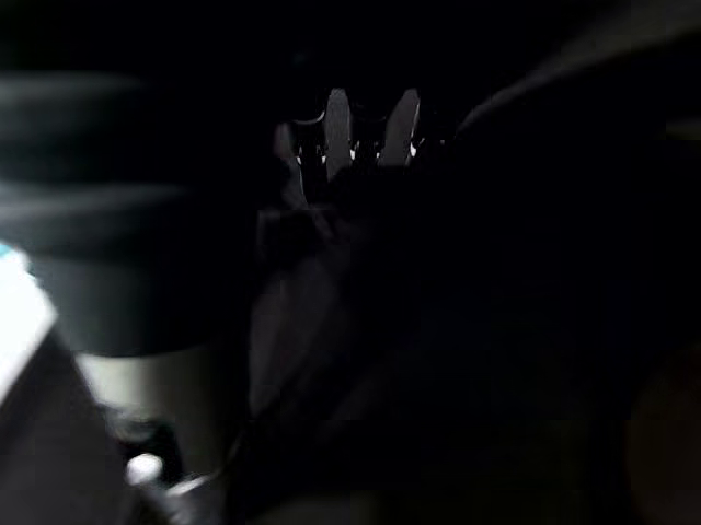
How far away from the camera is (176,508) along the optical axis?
0.071 m

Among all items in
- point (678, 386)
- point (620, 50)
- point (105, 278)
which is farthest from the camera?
point (620, 50)

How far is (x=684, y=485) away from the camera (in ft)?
0.246

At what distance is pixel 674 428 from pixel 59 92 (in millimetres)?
129

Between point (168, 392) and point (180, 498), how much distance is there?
0.027 m

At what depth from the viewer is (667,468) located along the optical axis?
0.073m

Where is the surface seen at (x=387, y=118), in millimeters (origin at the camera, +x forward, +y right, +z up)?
(114, 16, 54)

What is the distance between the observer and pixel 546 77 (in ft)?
0.323

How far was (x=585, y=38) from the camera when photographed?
0.306ft

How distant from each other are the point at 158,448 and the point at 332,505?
0.137 ft

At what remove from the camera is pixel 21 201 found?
4.7 cm

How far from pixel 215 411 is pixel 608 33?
0.146 metres

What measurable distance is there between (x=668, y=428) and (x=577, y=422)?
0.064 feet

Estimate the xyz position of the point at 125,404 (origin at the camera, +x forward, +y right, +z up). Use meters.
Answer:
(0.063, -0.041, -0.024)

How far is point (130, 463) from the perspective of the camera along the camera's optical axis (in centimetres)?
6.5

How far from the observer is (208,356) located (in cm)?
6.5

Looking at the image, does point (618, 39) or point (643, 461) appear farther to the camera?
point (618, 39)

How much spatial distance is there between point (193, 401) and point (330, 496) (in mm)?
41

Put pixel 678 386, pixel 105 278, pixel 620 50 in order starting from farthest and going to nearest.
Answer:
pixel 620 50, pixel 678 386, pixel 105 278

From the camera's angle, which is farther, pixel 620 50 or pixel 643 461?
pixel 620 50

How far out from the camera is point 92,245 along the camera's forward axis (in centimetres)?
5.1

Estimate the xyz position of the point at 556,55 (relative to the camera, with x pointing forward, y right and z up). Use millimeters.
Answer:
(94, 62, 63)

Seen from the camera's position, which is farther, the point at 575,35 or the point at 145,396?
the point at 575,35
